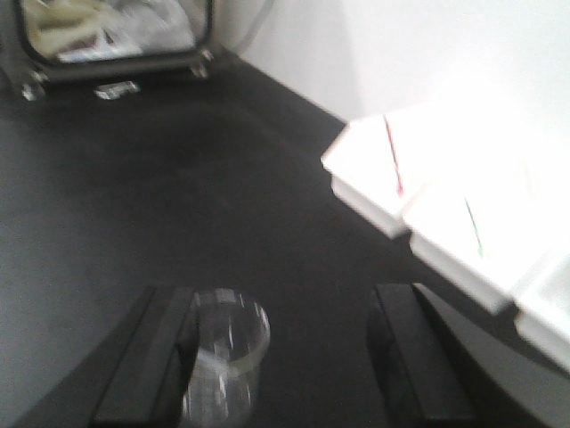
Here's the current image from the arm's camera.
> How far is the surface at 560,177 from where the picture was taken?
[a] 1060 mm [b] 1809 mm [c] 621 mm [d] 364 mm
[c] 621 mm
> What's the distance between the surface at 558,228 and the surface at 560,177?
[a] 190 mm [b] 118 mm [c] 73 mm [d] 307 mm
[c] 73 mm
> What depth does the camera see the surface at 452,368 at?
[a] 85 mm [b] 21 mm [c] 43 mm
[a] 85 mm
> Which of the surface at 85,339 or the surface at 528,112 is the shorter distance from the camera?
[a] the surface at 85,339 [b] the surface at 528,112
[a] the surface at 85,339
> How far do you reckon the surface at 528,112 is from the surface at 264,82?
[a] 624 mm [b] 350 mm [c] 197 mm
[a] 624 mm
